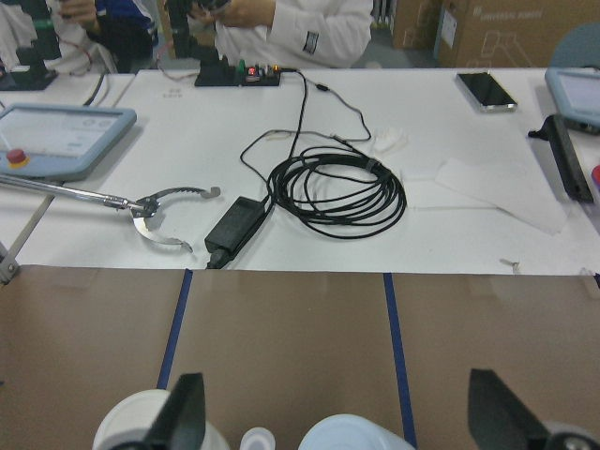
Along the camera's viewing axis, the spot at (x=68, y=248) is 658 millimeters out.
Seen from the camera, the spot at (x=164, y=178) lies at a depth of 769 millimeters.
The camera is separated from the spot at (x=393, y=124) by 871 millimeters.
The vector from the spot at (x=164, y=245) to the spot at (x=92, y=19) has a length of 823 millimeters.
